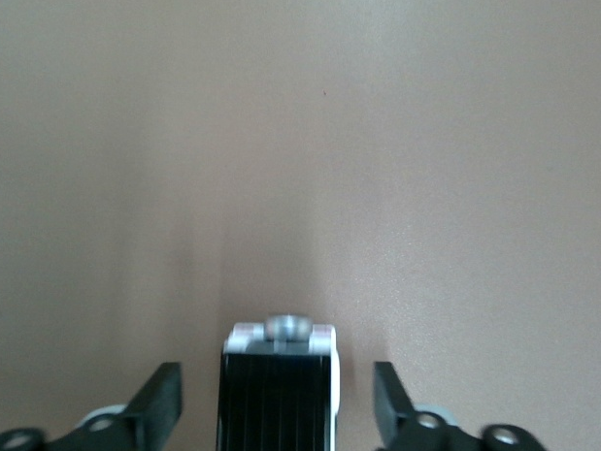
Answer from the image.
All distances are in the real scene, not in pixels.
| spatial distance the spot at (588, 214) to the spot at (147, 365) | 23.8 centimeters |
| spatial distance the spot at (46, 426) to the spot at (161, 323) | 7.3 centimeters |
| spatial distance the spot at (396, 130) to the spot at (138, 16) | 17.0 centimeters |
